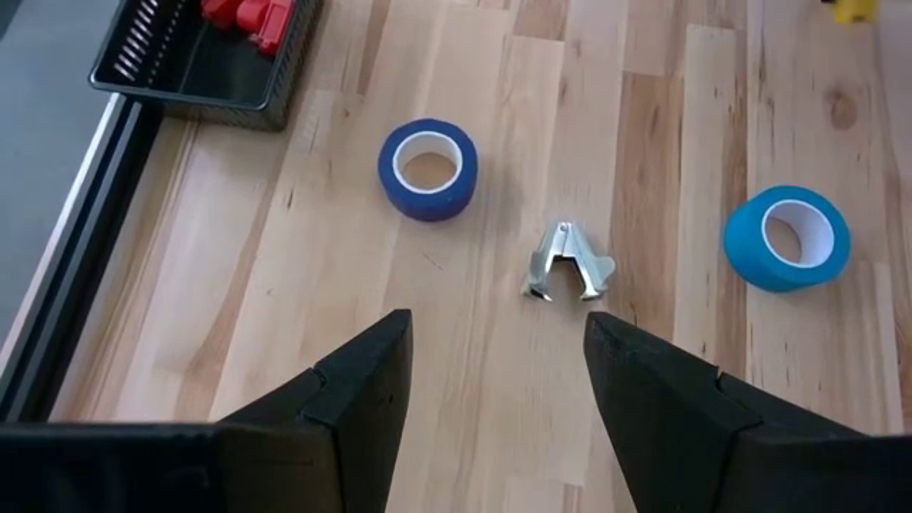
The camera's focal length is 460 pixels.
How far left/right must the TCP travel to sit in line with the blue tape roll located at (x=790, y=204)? Right: 7.6 in
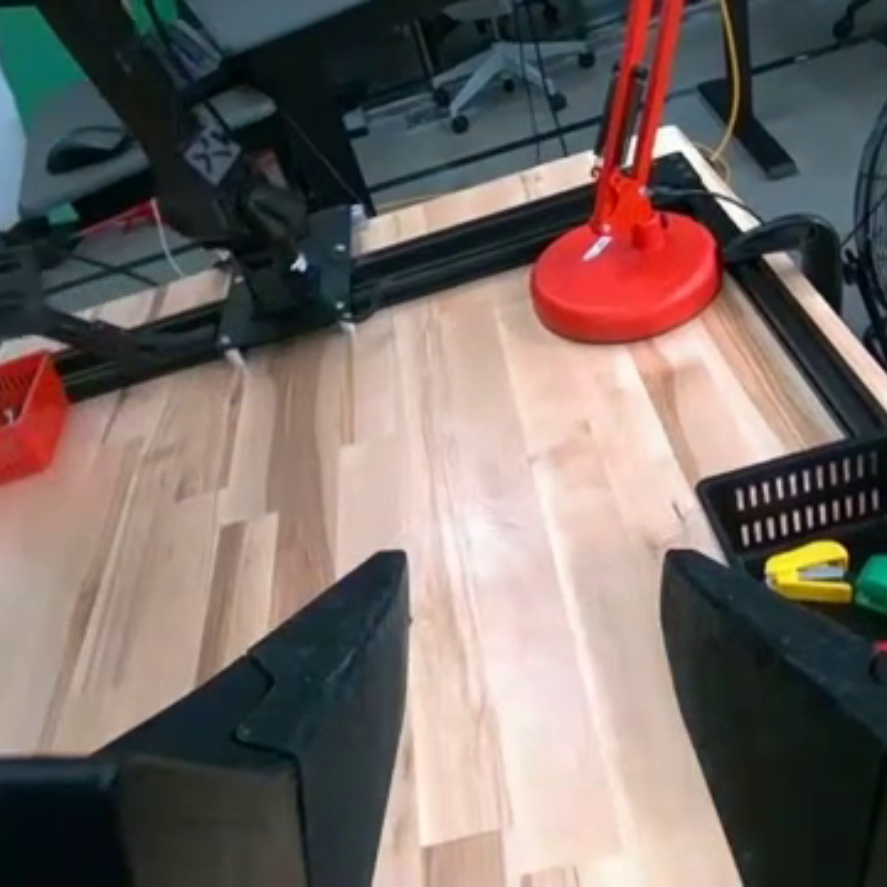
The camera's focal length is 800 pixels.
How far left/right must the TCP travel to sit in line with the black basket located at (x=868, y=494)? Right: 7.6 in
